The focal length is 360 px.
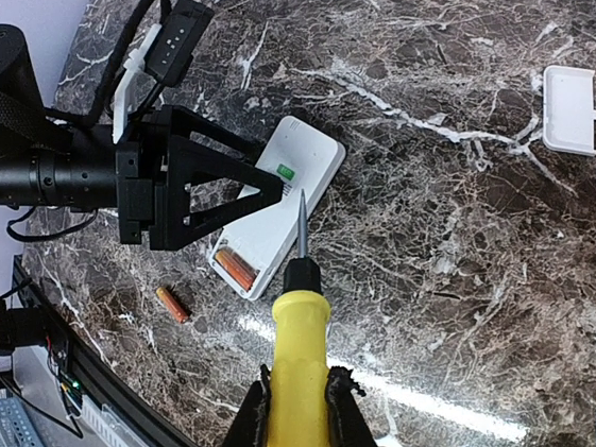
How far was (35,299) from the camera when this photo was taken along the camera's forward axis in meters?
0.50

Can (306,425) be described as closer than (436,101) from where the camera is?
Yes

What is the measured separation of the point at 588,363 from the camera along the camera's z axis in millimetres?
164

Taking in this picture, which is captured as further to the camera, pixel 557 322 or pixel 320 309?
pixel 557 322

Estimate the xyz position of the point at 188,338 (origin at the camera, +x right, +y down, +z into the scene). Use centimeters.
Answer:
(-10.2, 10.8, 31.9)

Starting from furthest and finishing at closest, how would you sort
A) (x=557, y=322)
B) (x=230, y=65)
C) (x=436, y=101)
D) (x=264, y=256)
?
(x=230, y=65) > (x=264, y=256) > (x=436, y=101) > (x=557, y=322)

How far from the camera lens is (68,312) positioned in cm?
44.4

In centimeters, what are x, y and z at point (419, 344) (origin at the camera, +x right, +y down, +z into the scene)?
(7.9, 7.9, 22.0)

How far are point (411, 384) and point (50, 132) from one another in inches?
10.90

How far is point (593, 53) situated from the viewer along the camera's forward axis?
16.8 centimetres

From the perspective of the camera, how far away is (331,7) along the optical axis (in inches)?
10.49

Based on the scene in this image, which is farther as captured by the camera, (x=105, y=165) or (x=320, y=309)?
(x=105, y=165)

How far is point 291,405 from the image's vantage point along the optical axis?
8.0cm

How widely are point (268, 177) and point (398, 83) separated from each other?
0.12 metres

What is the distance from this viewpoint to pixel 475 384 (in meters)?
0.20

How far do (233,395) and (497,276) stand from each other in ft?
0.76

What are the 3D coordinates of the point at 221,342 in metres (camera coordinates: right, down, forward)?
(-0.066, 0.103, 0.299)

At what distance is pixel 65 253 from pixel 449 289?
1.629 feet

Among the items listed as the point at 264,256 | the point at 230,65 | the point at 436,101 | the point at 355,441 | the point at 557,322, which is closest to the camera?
the point at 355,441

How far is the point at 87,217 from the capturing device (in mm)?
423

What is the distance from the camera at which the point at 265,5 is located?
30.2 cm

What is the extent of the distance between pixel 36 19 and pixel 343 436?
78.4 centimetres

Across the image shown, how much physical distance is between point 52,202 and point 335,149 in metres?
0.19
